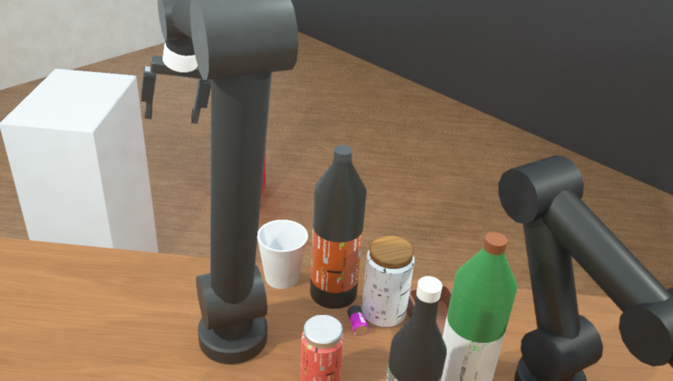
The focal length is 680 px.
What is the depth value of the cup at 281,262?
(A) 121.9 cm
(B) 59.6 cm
(A)
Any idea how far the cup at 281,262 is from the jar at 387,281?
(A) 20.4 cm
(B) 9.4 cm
(A)
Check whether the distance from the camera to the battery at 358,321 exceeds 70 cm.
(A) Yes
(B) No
(A)
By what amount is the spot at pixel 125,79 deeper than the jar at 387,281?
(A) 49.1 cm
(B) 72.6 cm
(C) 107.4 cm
(C)
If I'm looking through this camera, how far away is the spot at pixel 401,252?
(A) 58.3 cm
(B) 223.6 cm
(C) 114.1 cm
(C)
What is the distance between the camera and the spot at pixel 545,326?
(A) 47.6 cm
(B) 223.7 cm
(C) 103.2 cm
(C)
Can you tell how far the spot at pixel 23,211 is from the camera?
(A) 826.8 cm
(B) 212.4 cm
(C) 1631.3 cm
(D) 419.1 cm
(B)
